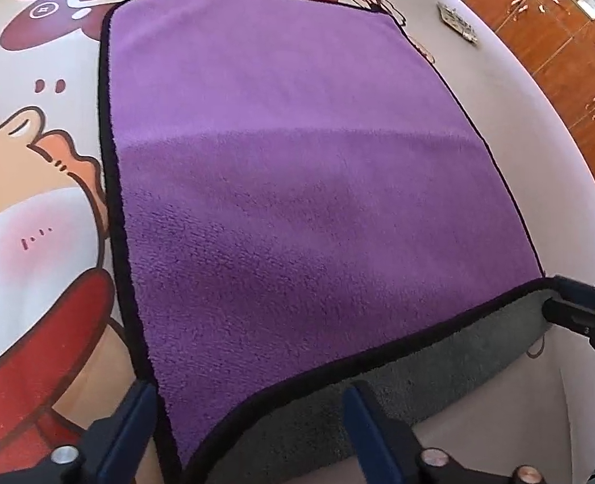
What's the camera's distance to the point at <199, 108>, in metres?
0.175 metres
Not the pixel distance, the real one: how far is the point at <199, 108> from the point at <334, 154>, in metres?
0.077 metres
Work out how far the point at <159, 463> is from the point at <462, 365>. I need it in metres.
0.150 metres
